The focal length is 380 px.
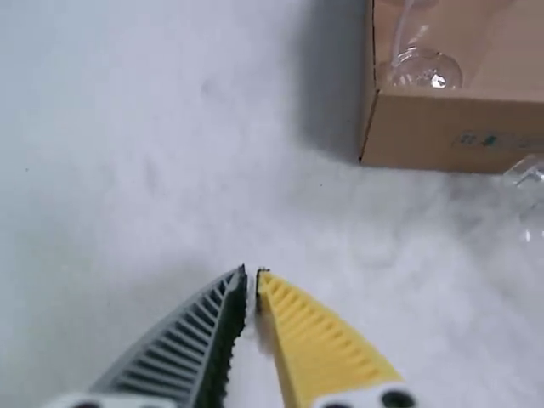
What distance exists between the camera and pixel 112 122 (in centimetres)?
20.2

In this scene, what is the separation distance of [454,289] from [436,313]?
0.042ft

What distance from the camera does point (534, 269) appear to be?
159 millimetres

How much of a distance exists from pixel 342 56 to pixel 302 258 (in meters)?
0.114

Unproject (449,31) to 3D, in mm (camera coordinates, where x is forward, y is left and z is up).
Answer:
(203, -93, 92)

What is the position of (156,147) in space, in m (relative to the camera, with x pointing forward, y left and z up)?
(0.194, 0.058, 0.030)

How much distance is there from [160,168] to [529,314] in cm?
17.3

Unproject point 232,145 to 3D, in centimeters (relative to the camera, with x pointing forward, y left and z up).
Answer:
(19.2, 2.0, 3.0)

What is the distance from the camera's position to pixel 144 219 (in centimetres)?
18.0

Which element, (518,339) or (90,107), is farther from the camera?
(90,107)

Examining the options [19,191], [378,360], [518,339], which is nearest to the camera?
[378,360]

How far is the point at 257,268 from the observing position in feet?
0.550

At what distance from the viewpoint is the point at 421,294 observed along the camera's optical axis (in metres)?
0.159

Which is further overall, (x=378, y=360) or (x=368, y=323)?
(x=368, y=323)

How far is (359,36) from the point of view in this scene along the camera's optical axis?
0.694 feet

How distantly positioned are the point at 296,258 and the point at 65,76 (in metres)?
0.165

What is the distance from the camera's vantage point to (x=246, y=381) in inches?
5.95

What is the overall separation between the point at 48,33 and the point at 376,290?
9.21 inches

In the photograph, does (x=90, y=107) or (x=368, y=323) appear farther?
(x=90, y=107)

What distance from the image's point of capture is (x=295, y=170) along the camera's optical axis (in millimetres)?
184

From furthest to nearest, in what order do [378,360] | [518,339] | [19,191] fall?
[19,191] > [518,339] > [378,360]

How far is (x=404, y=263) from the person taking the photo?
0.164 m
